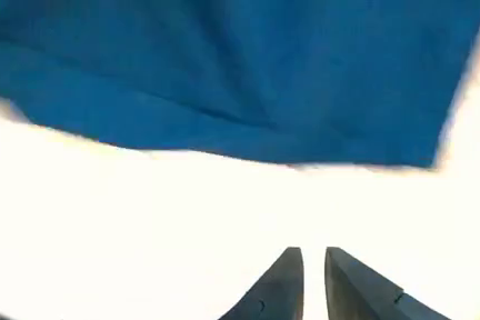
Is the navy cloth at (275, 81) at a distance of less than 15 centimetres from the tips of the gripper fingers?
(A) Yes (B) No

(A)

